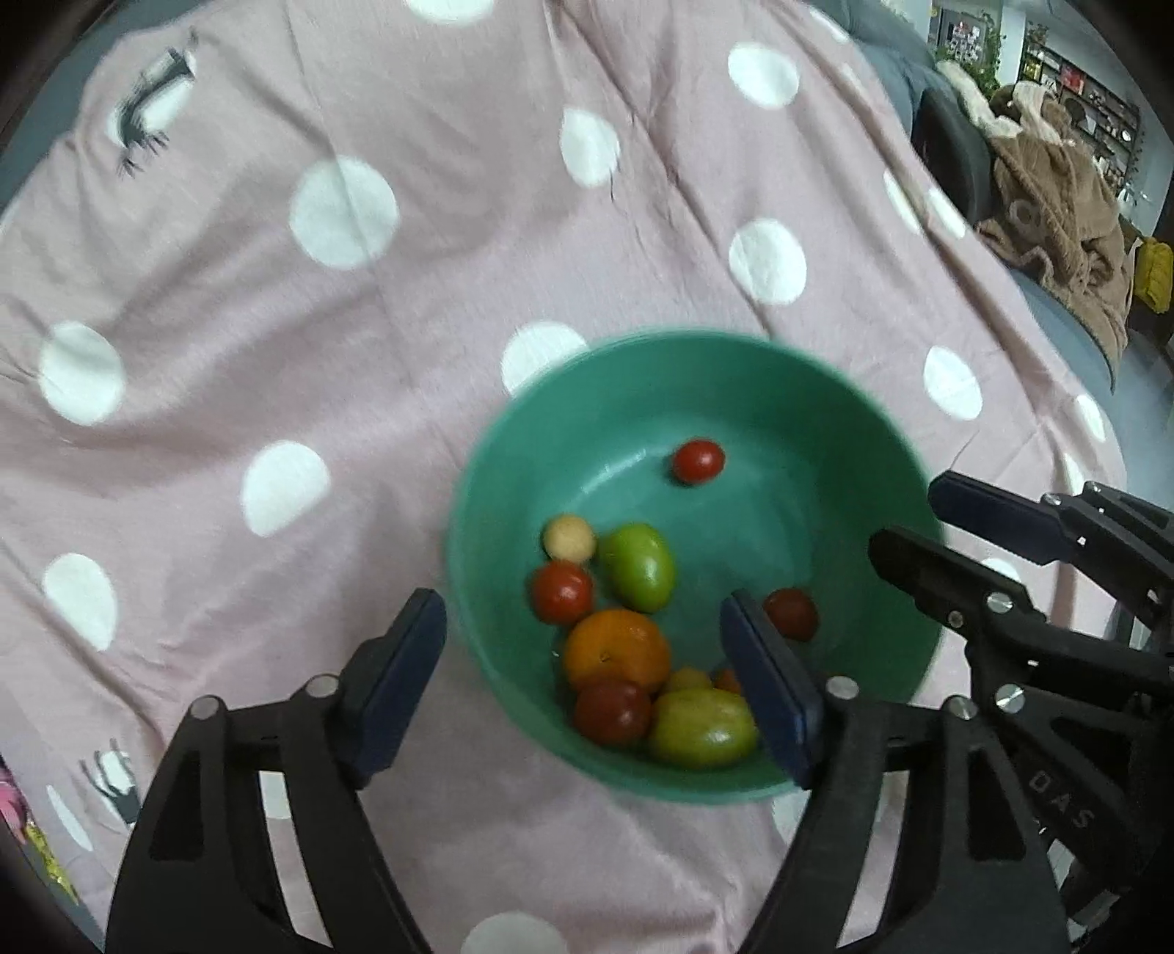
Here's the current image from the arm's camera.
**Question:** Compared with the small red tomato near (698,461), does the dark tomato near (613,710) have more room between it and the photo's top edge?
**Answer:** yes

**Question:** Suppose a lens blur is added that grows stronger with distance from the camera. Which of the pale yellow ball or the yellow-green fruit near (702,726) would be less blurred?
**Answer:** the yellow-green fruit

**Question:** Towing the dark tomato near (613,710) and the pale yellow ball away from the lens together, is the dark tomato near (613,710) the trailing one?
**Answer:** yes

